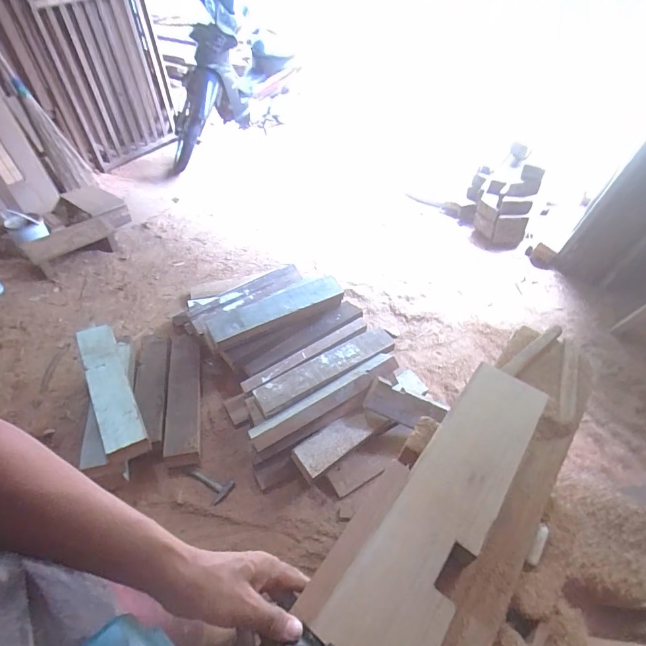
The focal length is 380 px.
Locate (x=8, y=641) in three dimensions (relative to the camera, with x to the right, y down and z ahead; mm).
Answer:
(-219, 222, 268)

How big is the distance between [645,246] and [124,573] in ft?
6.895

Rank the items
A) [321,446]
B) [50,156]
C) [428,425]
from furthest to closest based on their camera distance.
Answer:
[50,156] → [321,446] → [428,425]

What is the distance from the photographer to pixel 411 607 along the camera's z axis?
402 millimetres

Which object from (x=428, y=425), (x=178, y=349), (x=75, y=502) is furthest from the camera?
(x=178, y=349)

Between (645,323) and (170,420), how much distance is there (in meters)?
1.864

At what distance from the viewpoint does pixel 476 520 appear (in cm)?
45.8

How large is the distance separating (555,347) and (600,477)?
808mm

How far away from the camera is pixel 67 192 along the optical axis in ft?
6.962

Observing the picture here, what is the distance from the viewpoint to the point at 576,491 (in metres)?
1.060

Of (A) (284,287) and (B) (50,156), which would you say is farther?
(B) (50,156)

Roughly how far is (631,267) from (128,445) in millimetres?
2081

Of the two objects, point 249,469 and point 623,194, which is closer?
point 249,469

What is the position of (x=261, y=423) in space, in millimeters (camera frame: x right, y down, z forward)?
(-199, 324, 1236)

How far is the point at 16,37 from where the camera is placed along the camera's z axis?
5.931 feet

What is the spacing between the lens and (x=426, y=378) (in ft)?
5.073

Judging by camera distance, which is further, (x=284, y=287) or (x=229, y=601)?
(x=284, y=287)

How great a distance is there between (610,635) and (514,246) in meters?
1.717

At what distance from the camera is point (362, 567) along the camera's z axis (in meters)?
0.428

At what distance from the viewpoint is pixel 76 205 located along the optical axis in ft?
7.021

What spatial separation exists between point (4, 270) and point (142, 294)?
2.195 ft

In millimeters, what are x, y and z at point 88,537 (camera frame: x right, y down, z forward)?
(-209, 191, 341)

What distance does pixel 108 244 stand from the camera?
191.9 centimetres
